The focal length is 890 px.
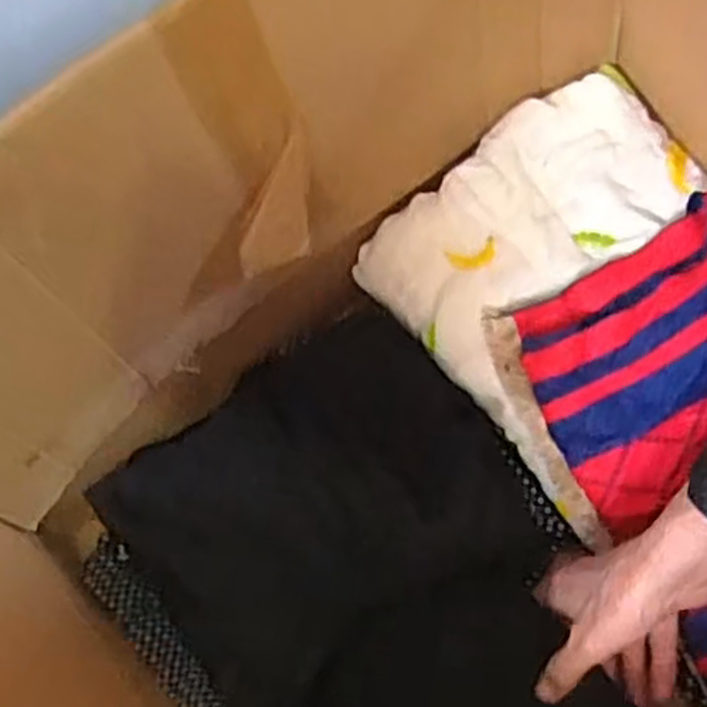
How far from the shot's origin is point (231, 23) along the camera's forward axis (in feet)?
1.451

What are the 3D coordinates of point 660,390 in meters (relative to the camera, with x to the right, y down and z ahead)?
(0.183, 0.021, 0.511)

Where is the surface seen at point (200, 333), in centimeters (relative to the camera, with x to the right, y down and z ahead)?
(-8.6, -0.7, 57.0)

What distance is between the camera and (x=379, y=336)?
60.4 centimetres

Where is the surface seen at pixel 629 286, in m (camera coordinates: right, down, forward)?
(0.169, -0.039, 0.537)

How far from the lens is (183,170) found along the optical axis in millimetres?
485

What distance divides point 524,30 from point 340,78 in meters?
0.122

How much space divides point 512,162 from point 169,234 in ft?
0.690

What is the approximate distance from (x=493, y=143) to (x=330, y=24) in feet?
0.451

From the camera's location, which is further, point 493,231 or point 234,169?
point 493,231

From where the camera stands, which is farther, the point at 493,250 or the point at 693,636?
the point at 493,250

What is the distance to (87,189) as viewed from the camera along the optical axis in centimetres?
45.9

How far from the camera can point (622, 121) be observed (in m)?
0.561

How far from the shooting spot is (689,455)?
50.7cm

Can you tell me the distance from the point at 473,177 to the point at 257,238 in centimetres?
14.6

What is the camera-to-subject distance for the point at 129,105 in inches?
17.30

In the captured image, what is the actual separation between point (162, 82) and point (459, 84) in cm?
19.9

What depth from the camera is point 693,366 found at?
50.5cm

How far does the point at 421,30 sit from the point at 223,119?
0.127 meters

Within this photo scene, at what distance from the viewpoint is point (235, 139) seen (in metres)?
0.490
